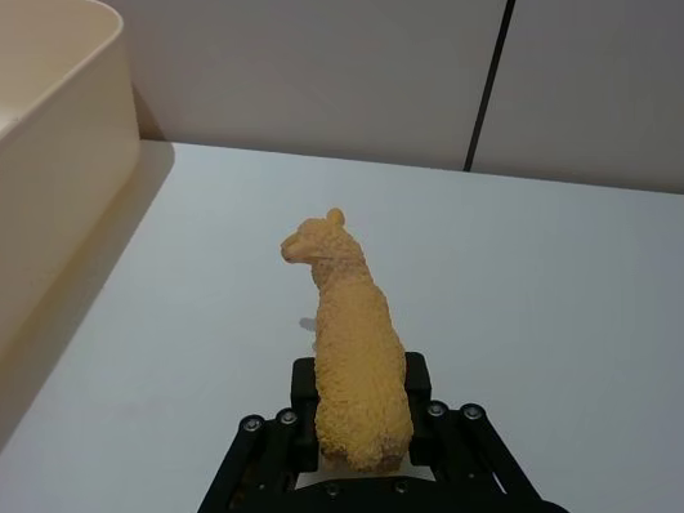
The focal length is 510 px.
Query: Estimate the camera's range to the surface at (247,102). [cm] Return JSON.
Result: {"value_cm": 30.9}
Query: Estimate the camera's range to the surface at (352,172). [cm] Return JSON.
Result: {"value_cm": 29.8}
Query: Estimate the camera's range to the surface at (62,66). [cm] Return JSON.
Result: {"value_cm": 28.4}
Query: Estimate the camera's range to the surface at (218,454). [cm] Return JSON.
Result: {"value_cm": 17.8}
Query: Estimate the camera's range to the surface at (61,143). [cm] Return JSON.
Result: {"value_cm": 19.5}
